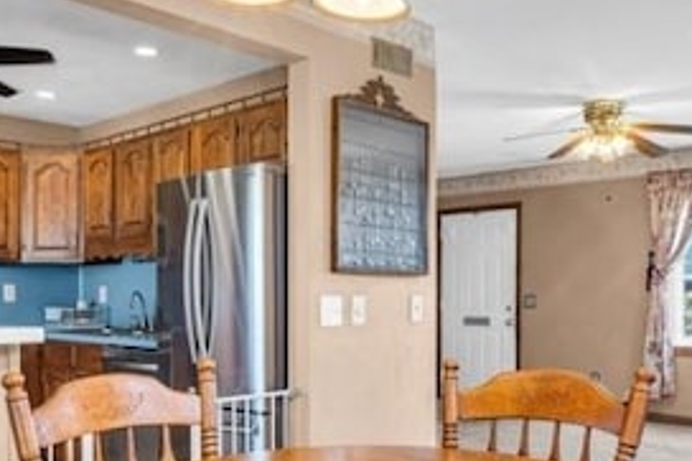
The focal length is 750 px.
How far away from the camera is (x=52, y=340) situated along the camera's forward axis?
4767 mm

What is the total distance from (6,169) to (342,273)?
2979 mm

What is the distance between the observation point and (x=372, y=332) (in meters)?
3.25

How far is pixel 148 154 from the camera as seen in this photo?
180 inches

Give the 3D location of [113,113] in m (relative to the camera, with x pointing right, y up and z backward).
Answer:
(-1.56, 0.77, -5.04)

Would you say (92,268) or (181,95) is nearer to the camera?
(181,95)

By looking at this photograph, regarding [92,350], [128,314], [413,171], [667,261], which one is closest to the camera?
[413,171]

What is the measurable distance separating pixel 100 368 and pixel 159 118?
1.59m

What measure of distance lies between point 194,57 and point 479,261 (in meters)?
4.86

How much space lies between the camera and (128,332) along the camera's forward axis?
16.4ft

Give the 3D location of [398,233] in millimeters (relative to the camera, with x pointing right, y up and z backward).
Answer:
(226, -21, -3386)

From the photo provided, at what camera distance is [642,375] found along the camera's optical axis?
175 centimetres

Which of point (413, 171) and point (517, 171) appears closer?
point (413, 171)

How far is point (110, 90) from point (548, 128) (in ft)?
10.8

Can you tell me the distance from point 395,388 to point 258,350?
654mm

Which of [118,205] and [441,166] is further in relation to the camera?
[441,166]

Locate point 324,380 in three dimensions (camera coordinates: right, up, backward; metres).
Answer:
(-0.09, -0.61, -2.98)

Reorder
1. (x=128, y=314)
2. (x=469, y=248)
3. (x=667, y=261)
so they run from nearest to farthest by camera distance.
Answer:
(x=128, y=314) < (x=667, y=261) < (x=469, y=248)

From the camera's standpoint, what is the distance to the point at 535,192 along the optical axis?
7.65 meters

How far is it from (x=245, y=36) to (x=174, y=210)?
1.12 m

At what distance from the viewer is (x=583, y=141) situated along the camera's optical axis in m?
5.13

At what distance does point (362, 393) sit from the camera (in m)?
3.16

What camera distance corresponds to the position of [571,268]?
732 centimetres
